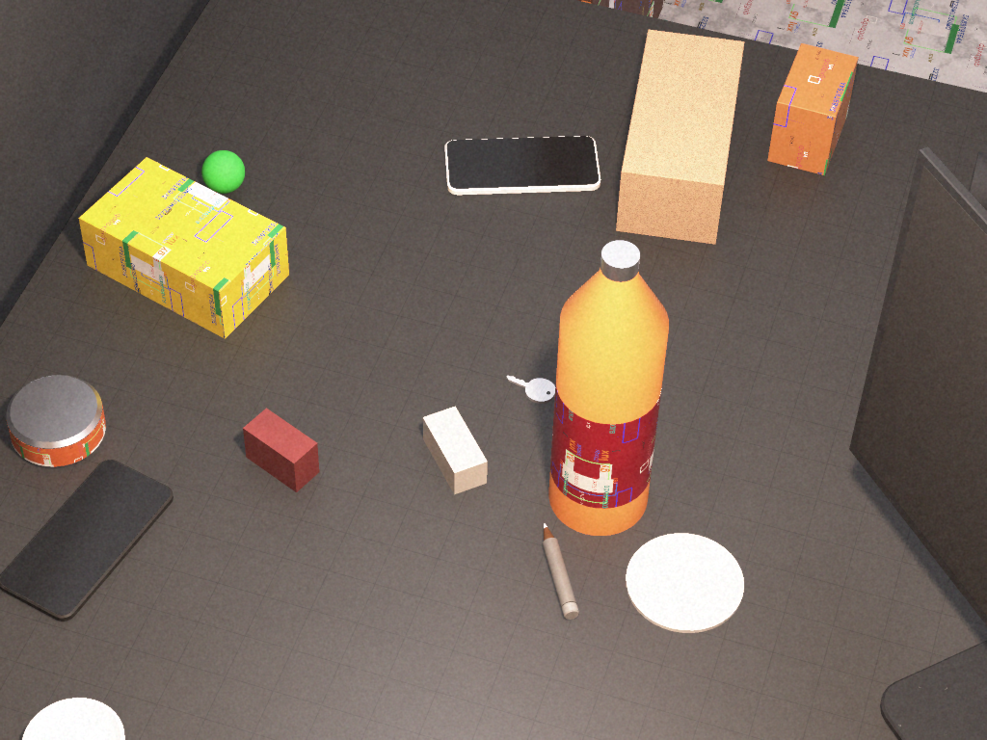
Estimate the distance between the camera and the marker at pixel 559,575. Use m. 1.84
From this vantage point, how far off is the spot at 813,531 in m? 1.89
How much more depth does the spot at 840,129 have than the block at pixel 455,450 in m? 0.31
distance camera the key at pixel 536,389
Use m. 1.98
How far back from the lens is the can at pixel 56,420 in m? 1.91
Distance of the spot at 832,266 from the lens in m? 2.10
